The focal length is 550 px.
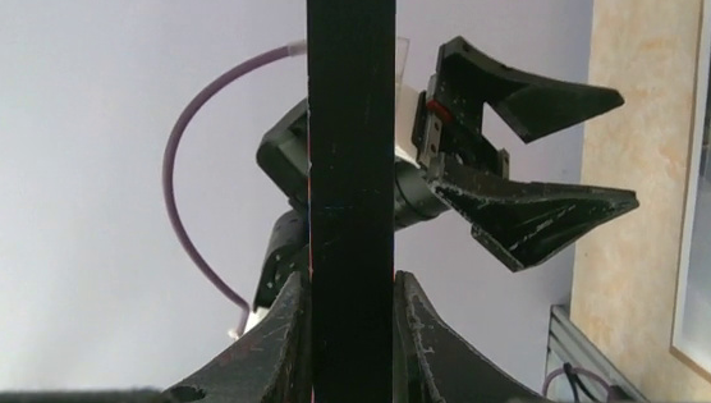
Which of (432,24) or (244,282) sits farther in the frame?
(244,282)

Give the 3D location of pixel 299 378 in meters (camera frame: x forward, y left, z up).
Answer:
(0.083, 0.008, -0.026)

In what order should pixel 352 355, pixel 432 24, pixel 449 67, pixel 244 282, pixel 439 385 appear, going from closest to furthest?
pixel 439 385, pixel 352 355, pixel 449 67, pixel 432 24, pixel 244 282

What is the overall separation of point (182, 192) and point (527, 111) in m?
0.56

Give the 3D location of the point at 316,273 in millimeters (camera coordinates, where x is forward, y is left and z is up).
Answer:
(114, 8, -15)

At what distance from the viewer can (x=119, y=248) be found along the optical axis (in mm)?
828

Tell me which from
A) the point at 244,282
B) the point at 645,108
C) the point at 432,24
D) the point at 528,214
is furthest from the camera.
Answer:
the point at 244,282

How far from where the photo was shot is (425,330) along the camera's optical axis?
3.88 inches

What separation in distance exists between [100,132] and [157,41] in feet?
0.50

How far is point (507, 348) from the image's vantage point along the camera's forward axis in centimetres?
87.2

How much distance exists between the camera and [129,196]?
0.81 m

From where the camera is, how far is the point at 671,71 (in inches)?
20.99

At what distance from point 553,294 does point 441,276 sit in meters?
0.18

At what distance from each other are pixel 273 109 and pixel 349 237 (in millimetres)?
700

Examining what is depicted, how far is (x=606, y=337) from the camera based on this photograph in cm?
67.7

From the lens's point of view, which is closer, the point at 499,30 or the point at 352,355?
the point at 352,355

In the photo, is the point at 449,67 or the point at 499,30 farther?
the point at 499,30

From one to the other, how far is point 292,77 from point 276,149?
419 mm

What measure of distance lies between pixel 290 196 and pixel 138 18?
0.50m

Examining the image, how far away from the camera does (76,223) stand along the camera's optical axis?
0.82 metres

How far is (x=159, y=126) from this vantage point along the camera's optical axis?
2.592ft

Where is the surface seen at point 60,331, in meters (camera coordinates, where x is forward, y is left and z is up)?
(0.855, 0.450, -0.199)

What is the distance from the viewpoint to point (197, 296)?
2.775ft
